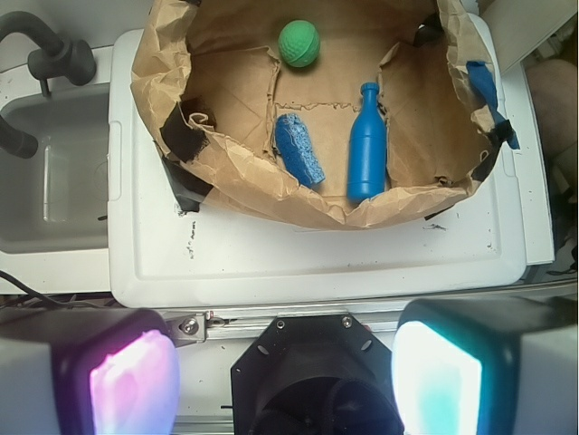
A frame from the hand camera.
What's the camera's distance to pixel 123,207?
28.9 cm
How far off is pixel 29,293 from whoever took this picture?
28.9 cm
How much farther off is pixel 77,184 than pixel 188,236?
9.5 cm
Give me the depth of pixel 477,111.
18.0 cm
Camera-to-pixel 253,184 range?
16.9 cm
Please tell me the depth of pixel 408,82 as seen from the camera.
28.7 cm
